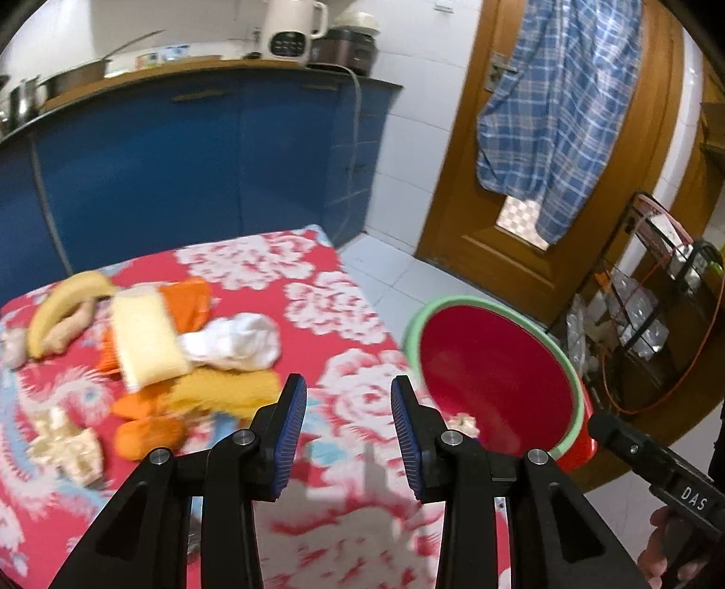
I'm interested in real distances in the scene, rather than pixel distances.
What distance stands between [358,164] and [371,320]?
990 mm

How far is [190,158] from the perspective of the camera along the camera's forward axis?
494 mm

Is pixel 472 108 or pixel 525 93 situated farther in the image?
pixel 472 108

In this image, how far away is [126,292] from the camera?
0.186 m

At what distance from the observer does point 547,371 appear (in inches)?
13.68

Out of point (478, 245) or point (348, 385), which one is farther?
point (478, 245)

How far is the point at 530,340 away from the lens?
1.230 feet

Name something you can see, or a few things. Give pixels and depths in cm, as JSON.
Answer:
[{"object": "pale yellow sponge", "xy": [147, 339], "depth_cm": 17.9}, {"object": "red floral tablecloth", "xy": [326, 295], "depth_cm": 31.6}, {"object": "wooden door", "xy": [499, 221], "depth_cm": 112.3}, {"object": "green-rimmed bucket", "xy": [494, 376], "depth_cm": 43.2}, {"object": "crumpled white tissue", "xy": [236, 339], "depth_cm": 19.4}, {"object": "yellow rag", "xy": [226, 390], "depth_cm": 17.3}]

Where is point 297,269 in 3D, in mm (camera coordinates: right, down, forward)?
(-78, -30, 342)

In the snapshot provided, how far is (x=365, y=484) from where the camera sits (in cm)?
17.6

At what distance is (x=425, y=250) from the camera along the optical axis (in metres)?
1.379

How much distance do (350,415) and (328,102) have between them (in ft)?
2.914

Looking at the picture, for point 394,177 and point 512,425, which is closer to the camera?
point 512,425

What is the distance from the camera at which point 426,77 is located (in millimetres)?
929

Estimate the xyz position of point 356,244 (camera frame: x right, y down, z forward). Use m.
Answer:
(-0.029, -0.247, 1.416)

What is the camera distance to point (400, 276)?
129.9 cm

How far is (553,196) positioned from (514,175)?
0.572ft

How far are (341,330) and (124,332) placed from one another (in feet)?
0.661
